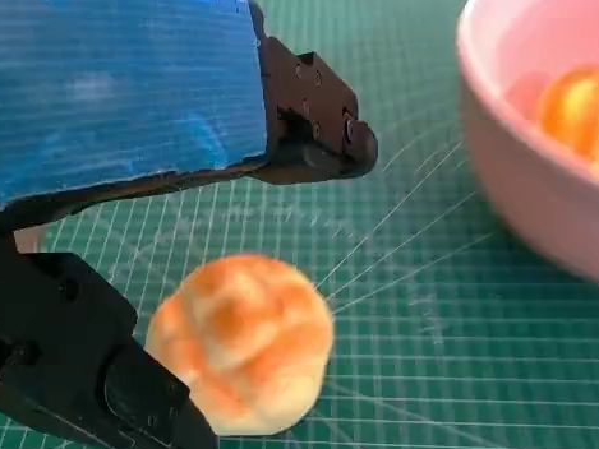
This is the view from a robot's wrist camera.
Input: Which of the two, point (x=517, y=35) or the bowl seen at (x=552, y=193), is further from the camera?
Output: point (x=517, y=35)
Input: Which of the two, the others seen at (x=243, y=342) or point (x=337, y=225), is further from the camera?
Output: point (x=337, y=225)
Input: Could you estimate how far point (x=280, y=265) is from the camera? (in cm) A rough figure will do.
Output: Estimated at 20 cm.
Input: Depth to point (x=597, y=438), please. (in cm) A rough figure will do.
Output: Estimated at 20 cm.
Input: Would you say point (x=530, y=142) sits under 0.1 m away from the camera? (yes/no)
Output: No
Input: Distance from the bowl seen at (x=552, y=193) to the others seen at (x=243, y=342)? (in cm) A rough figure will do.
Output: About 12 cm, straight-line.
